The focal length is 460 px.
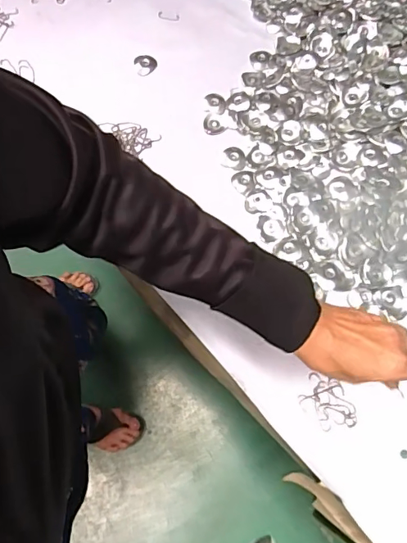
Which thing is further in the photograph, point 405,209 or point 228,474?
point 228,474

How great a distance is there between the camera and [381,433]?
1.823ft

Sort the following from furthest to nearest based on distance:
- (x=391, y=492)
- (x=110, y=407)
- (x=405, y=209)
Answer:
1. (x=110, y=407)
2. (x=405, y=209)
3. (x=391, y=492)

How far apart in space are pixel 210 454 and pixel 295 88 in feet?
3.09

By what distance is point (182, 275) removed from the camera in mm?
361

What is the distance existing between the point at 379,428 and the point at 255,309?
26.2 cm

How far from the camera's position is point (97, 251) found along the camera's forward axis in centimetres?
37.1

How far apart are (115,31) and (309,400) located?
1.956ft

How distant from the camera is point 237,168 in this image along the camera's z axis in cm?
63.2

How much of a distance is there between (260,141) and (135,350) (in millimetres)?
821

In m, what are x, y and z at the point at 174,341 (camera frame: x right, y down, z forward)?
(-0.084, 0.185, 1.313)

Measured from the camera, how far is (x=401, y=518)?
0.54 meters

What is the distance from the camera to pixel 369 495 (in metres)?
0.54

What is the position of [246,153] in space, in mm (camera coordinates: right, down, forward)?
(59, -166, 637)

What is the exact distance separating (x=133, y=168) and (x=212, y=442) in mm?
1066

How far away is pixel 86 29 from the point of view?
0.68m

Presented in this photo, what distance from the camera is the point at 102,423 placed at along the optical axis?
1.22m

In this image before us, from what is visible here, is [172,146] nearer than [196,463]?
Yes

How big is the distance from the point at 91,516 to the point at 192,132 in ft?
3.30

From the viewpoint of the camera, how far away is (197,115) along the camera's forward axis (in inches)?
25.44

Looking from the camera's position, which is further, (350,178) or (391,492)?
(350,178)

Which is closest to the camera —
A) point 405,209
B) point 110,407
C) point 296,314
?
point 296,314

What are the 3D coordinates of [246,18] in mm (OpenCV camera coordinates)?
(70, -410, 706)
